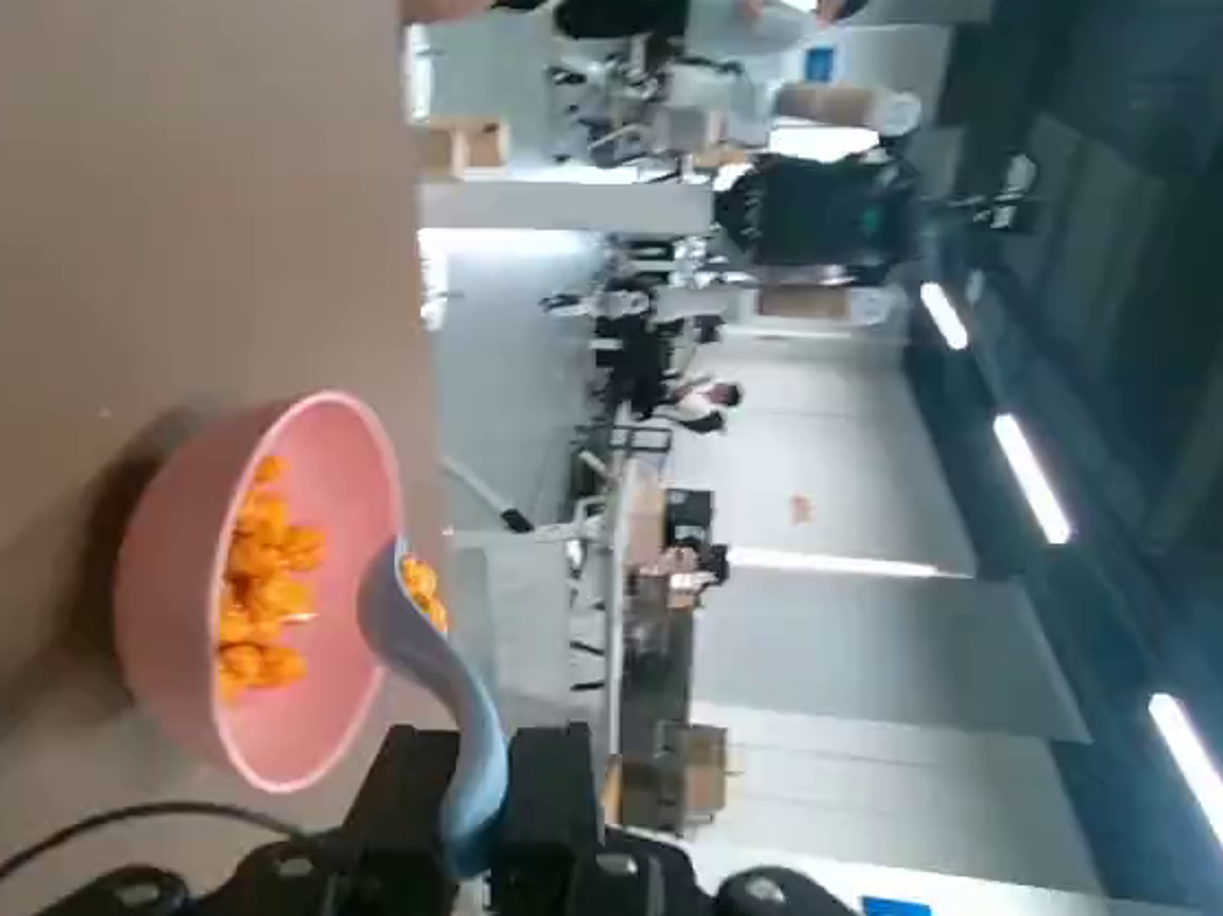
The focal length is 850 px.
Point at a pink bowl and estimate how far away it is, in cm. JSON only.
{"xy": [279, 737], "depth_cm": 30.2}
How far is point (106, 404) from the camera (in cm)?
25.9
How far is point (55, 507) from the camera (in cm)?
24.1
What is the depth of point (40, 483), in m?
0.235
